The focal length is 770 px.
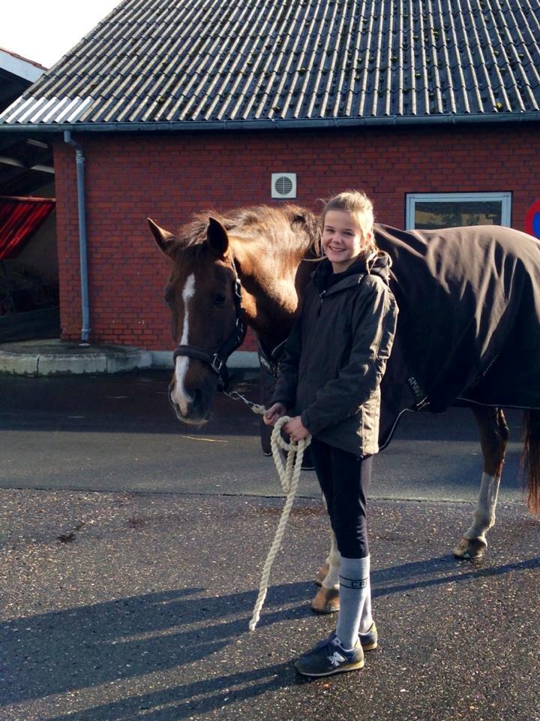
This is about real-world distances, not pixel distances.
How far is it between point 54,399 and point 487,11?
28.9 feet

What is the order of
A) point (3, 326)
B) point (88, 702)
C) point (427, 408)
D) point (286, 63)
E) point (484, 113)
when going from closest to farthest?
point (88, 702) < point (427, 408) < point (484, 113) < point (286, 63) < point (3, 326)

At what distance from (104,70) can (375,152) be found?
451 cm

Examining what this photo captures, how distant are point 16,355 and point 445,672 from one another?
8.22m

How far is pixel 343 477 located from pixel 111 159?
8658 millimetres

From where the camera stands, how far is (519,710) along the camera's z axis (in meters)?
2.74

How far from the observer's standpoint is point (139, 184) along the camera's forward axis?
34.7 feet

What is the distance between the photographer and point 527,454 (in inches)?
163

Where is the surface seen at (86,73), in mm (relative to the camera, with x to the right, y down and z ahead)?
(-2789, -4352, 11719)

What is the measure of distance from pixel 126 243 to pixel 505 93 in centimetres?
534

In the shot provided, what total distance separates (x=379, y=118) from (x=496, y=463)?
21.0ft

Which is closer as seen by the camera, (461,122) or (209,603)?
(209,603)

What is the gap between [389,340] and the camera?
2.84 metres

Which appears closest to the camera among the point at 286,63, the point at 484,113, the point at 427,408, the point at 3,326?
the point at 427,408

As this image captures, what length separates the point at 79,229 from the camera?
423 inches

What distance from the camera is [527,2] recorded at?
1185 centimetres

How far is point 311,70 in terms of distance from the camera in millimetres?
10945

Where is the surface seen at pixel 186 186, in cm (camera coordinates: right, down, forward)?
(-113, -236, 1045)

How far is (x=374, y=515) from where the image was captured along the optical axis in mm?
4715

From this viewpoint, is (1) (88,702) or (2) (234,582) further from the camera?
(2) (234,582)

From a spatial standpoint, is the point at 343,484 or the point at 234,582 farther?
the point at 234,582

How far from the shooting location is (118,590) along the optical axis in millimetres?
3703

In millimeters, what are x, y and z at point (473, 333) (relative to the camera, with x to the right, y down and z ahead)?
(906, -119, 3430)
